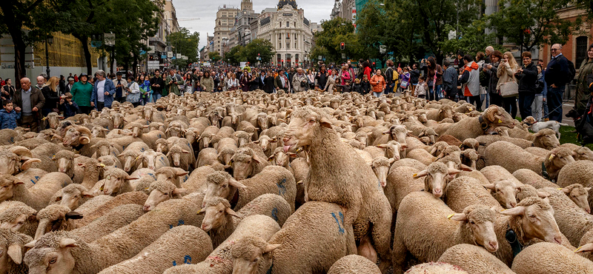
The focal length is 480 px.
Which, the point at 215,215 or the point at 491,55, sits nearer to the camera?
the point at 215,215

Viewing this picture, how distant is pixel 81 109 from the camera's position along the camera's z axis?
14.6 metres

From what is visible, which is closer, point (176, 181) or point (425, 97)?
point (176, 181)

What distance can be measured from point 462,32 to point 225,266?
94.0 ft

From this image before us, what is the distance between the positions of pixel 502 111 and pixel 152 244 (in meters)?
6.91

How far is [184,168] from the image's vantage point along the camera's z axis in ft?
27.3

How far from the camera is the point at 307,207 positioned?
4.18 m

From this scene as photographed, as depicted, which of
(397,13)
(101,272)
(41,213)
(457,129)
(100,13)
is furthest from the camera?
(397,13)

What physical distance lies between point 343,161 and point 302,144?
1.47ft

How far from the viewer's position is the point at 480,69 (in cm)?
1341

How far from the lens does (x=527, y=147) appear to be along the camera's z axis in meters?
7.68

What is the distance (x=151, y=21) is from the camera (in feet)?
121

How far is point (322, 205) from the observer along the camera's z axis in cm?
419

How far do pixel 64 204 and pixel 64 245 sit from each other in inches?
69.7

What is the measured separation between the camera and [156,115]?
44.3 feet

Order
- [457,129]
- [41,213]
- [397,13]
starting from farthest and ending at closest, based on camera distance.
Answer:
[397,13] → [457,129] → [41,213]

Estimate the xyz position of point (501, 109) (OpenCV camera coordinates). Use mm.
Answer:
(3741, -494, 8773)

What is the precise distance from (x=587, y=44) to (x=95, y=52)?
118 ft

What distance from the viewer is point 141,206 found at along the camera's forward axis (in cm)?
518

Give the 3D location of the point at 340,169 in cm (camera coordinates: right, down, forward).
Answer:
(40, 29, 434)

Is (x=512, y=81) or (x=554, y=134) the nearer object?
(x=554, y=134)

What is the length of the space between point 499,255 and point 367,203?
1.19m

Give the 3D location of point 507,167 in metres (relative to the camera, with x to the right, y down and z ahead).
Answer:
(3.02, 0.44, 6.88)
